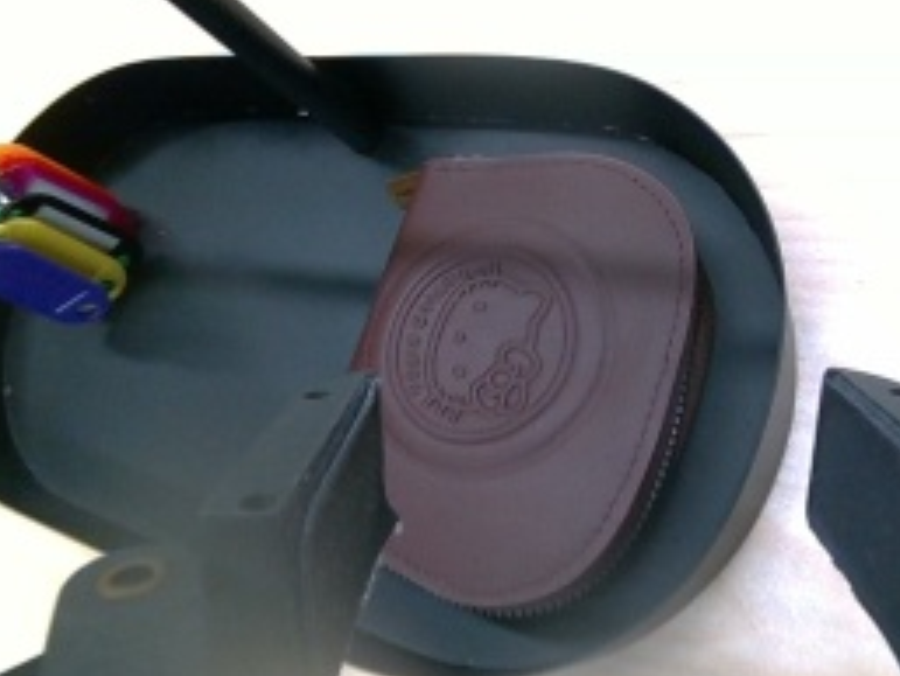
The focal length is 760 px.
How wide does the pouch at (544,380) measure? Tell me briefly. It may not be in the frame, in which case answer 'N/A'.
That'd be about 82 millimeters.
